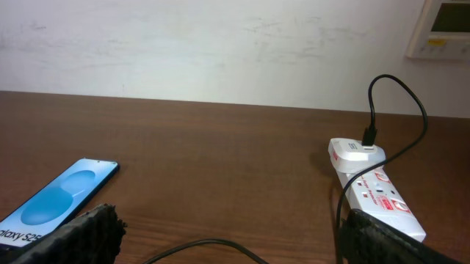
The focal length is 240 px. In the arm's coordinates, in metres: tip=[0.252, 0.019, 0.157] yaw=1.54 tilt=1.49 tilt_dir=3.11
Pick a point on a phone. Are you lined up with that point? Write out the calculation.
Phone: pixel (51, 208)
Where the gripper would land if lowered vertically: below the image
Gap right in the image ≈ -0.232 m
Gap up in the image ≈ 0.147 m
Image right, in the arm's axes = (cos(yaw), sin(yaw)) = (cos(1.54), sin(1.54)) = (0.031, 1.000)
Image up, in the arm's axes = (-sin(yaw), cos(yaw)) = (-1.000, 0.031)
Move = gap right × image right + gap up × image up = -0.232 × (0.031, 1.000) + 0.147 × (-1.000, 0.031) = (-0.154, -0.227) m
Target = tip + move = (0.252, 0.019) + (-0.154, -0.227) = (0.098, -0.208) m
Length of the move = √((-0.154)² + (-0.227)²) = 0.274 m
Lined up (within 0.02 m)? 0.274 ≥ 0.02, so no
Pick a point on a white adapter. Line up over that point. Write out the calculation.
White adapter: pixel (372, 195)
Where the gripper would land if lowered vertically: below the image
Gap right in the image ≈ 0.182 m
Gap up in the image ≈ 0.165 m
Image right, in the arm's axes = (cos(yaw), sin(yaw)) = (cos(1.54), sin(1.54)) = (0.031, 1.000)
Image up, in the arm's axes = (-sin(yaw), cos(yaw)) = (-1.000, 0.031)
Move = gap right × image right + gap up × image up = 0.182 × (0.031, 1.000) + 0.165 × (-1.000, 0.031) = (-0.159, 0.187) m
Target = tip + move = (0.252, 0.019) + (-0.159, 0.187) = (0.093, 0.206) m
Length of the move = √((-0.159)² + 0.187²) = 0.245 m
Lined up already (within 0.02 m)? 0.245 ≥ 0.02, so no
